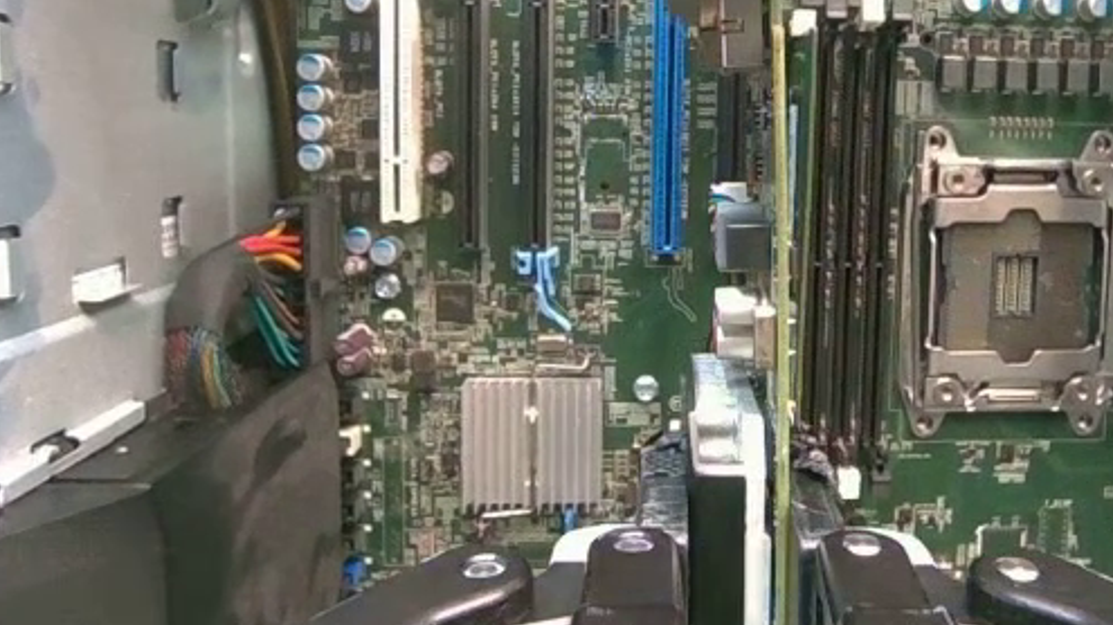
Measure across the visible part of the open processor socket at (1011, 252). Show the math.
Actual span: about 8.3 cm
Edge pixels: (1008, 410), (1014, 160)
Span in pixels = sqrt((1014 - 1008)^2 + (410 - 160)^2) = 250 px
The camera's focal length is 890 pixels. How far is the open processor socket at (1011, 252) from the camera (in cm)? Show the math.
Distance from the camera = focal length * actual span / span in pixels = 890 * 8.3 / 250 = 29.5 cm
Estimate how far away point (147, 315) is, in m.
0.206
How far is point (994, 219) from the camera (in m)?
0.286
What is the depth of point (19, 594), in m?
0.147
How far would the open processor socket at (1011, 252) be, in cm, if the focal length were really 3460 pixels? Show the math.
Distance from the camera = focal length * actual span / span in pixels = 3460 * 8.3 / 250 = 114.9 cm
